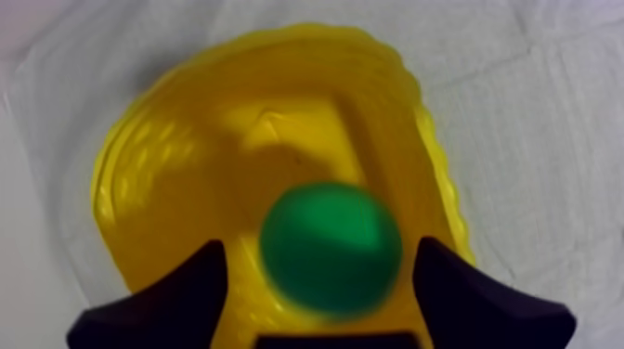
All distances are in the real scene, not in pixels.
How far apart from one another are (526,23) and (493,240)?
0.578 ft

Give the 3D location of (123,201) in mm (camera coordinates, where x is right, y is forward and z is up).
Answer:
(-121, 208, -16)

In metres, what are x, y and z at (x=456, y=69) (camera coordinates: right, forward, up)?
(0.107, 0.243, 0.081)

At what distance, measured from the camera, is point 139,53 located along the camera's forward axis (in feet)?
0.943

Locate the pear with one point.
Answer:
(330, 246)

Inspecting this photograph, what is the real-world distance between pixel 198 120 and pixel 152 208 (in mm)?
69

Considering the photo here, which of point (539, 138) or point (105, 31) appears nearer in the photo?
point (539, 138)

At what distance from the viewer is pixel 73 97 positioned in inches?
12.14

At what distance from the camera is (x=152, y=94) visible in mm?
170

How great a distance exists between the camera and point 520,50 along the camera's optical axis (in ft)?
0.751

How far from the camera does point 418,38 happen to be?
24.4cm

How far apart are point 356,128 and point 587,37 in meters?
0.213

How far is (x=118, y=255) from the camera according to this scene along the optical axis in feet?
0.651

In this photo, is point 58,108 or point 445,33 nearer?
point 445,33

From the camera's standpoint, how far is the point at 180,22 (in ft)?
0.905

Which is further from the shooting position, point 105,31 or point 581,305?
point 105,31

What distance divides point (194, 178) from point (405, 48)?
7.31 inches

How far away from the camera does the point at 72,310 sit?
1.129ft
